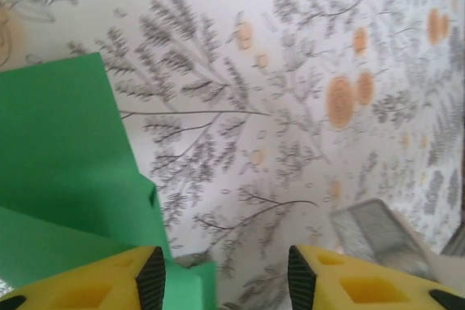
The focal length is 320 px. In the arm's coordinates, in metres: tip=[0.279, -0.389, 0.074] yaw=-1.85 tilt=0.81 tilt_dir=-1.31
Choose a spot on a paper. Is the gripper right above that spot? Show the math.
Paper: pixel (39, 159)
Spot straight below the gripper: (139, 218)
Gap right in the image ≈ -0.037 m
Gap up in the image ≈ 0.029 m
Image right, in the arm's axes = (cos(yaw), sin(yaw)) = (cos(-1.85), sin(-1.85)) = (-0.276, -0.961)
Image up, in the arm's axes = (-sin(yaw), cos(yaw)) = (0.961, -0.276)
Move = gap right · image right + gap up · image up = -0.037 · (-0.276, -0.961) + 0.029 · (0.961, -0.276) = (0.038, 0.028) m
Goal = tip + move = (0.279, -0.389) + (0.038, 0.028) = (0.317, -0.361) m
Length of the move = √(0.038² + 0.028²) = 0.047 m
Lined up (within 0.02 m)? 0.047 ≥ 0.02, so no
